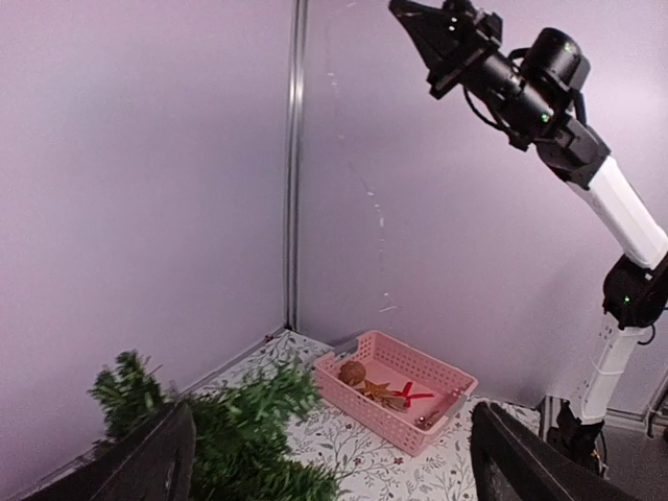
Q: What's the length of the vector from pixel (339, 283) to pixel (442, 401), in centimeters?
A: 39.6
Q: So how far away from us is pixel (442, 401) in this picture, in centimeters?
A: 71.4
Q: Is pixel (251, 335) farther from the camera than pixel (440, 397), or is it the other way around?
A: pixel (251, 335)
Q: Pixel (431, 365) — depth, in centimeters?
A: 74.3
